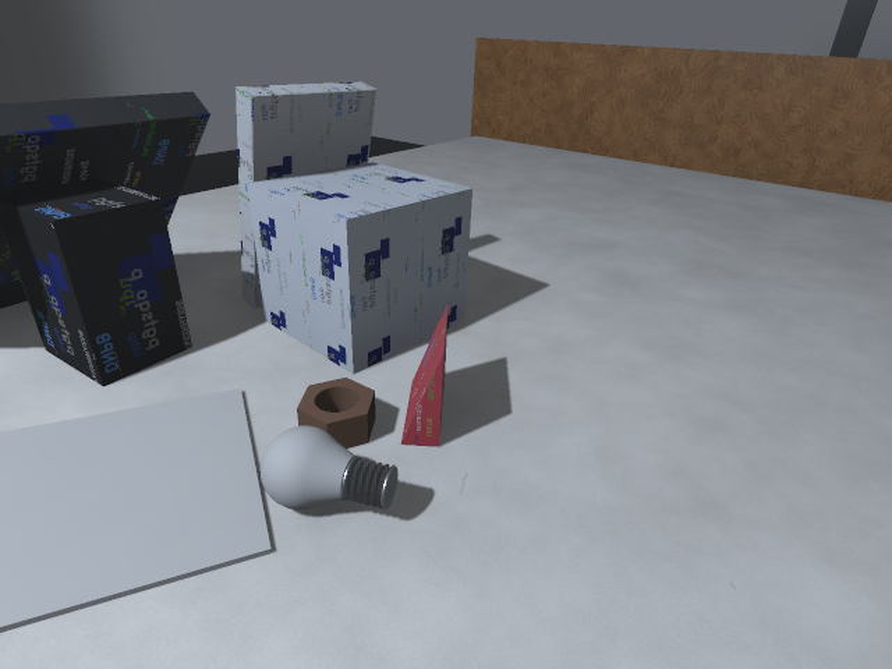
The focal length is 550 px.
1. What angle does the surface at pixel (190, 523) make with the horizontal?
0 deg
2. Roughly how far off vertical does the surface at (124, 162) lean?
40 deg
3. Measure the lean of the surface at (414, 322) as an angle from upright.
0 deg
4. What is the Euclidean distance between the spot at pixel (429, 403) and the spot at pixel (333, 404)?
5 cm
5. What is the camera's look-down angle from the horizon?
29 deg
